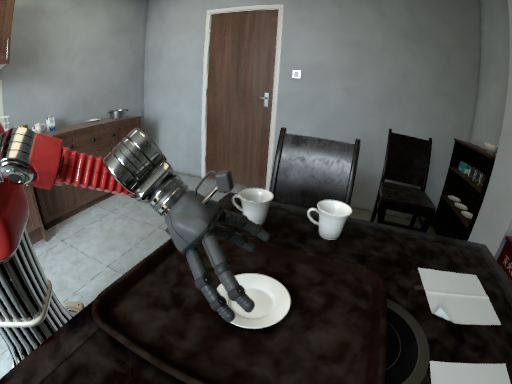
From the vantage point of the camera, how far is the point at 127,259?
5.187 feet

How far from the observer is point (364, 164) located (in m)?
2.395

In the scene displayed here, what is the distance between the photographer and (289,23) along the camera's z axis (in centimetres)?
215.4

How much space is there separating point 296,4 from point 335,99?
1.064m

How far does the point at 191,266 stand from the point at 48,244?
204.1 cm

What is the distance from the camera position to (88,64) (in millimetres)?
2106

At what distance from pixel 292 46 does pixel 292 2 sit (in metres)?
0.490

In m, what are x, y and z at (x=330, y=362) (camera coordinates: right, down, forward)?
(0.106, 0.242, 0.297)

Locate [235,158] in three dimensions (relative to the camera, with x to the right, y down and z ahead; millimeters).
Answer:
(-235, -384, 2910)

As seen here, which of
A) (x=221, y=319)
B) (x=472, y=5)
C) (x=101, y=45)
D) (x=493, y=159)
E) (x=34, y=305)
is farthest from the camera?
(x=101, y=45)

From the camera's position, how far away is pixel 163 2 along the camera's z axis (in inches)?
97.79

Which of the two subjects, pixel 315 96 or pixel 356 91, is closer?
pixel 356 91

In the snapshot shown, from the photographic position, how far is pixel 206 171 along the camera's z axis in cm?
311.5

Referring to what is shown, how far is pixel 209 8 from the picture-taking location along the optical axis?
234.9cm

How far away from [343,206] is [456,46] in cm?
242.0

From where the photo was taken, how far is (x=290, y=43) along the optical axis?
7.317ft

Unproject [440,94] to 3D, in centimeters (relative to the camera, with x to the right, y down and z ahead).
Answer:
(175.2, -92.6, 186.8)

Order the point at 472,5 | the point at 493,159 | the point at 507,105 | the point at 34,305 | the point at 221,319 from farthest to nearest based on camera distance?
the point at 472,5 → the point at 493,159 → the point at 507,105 → the point at 34,305 → the point at 221,319

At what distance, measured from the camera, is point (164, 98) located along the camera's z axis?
2.956 m

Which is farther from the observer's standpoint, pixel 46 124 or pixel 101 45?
pixel 101 45

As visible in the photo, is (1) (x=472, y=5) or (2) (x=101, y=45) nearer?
(1) (x=472, y=5)

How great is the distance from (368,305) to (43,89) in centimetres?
283.2

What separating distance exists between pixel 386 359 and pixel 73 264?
1876mm
